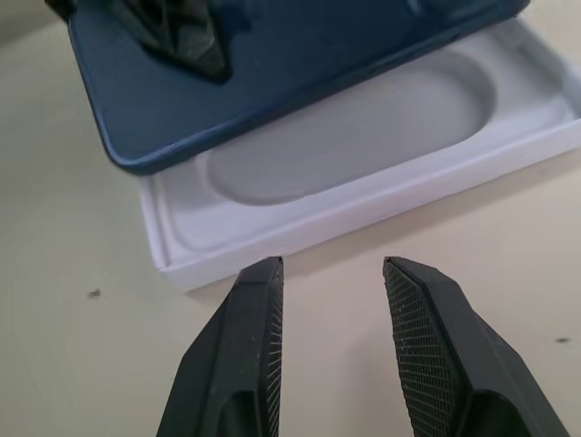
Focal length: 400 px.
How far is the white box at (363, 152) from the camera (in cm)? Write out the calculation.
True size ≈ 18.6 cm
Edges: (148, 236), (576, 71)
Size in the image = √((576 - 148)² + (236 - 71)²) = 459 px
Depth = focal length × true size / size in the image = 400 × 18.6 / 459 = 16.2 cm
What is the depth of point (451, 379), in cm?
6.1
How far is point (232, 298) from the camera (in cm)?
7.4
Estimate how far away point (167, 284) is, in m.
0.161
